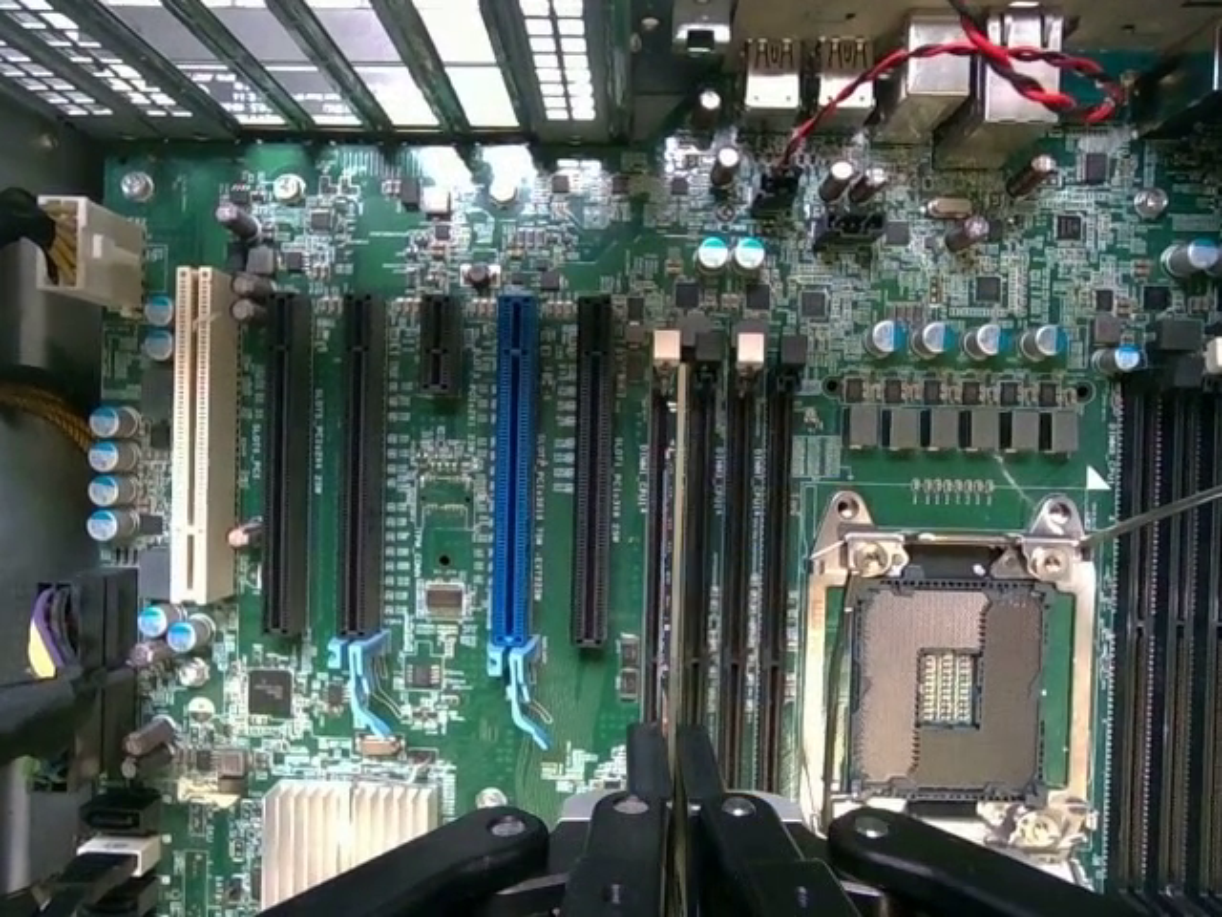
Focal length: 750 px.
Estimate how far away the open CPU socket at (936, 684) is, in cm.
20.0
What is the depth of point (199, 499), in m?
0.190
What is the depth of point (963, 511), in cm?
19.9
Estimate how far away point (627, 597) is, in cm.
20.1
